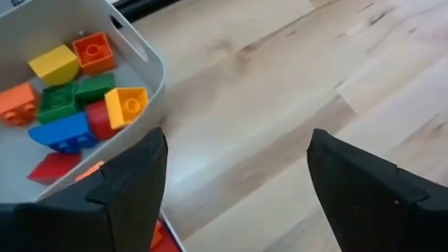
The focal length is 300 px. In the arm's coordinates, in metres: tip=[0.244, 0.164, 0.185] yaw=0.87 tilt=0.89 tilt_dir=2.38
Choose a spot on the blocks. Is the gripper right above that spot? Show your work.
Blocks: pixel (78, 93)
Where the gripper would land: (207, 217)
Error right in the picture ≈ -0.121 m
Error up in the picture ≈ 0.098 m
Picture right, in the arm's axes = (cos(yaw), sin(yaw)) = (cos(0.87), sin(0.87)) = (0.645, 0.764)
Picture up, in the arm's axes = (-sin(yaw), cos(yaw)) = (-0.764, 0.645)
Move = error right × picture right + error up × picture up = -0.121 × (0.645, 0.764) + 0.098 × (-0.764, 0.645) = (-0.153, -0.029) m
Goal = tip + move = (0.244, 0.164) + (-0.153, -0.029) = (0.091, 0.135) m
Length of the move = √((-0.153)² + (-0.029)²) = 0.156 m
Lined up (within 0.02 m)? 0.156 ≥ 0.02, so no
